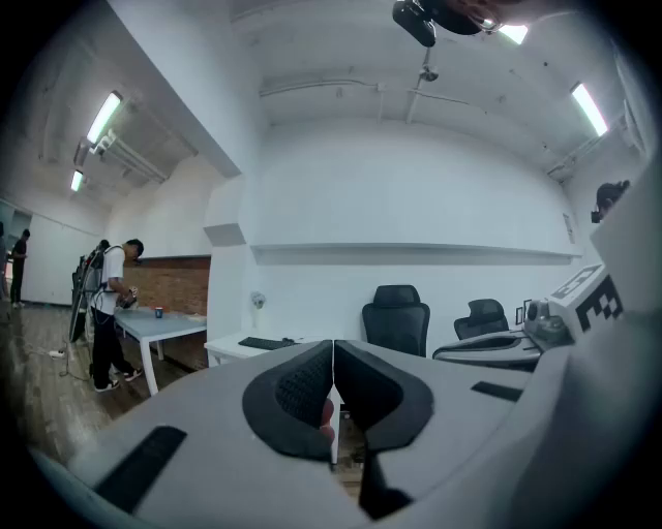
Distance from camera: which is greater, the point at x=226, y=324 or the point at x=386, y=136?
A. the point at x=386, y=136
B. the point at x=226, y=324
A
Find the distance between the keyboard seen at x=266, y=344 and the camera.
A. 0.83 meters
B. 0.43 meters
A
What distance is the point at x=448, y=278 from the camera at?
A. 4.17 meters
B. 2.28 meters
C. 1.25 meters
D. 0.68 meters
C
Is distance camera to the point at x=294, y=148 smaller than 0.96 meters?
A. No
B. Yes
A
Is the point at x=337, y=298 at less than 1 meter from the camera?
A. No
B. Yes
A
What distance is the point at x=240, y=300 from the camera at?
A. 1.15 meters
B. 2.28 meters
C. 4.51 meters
A
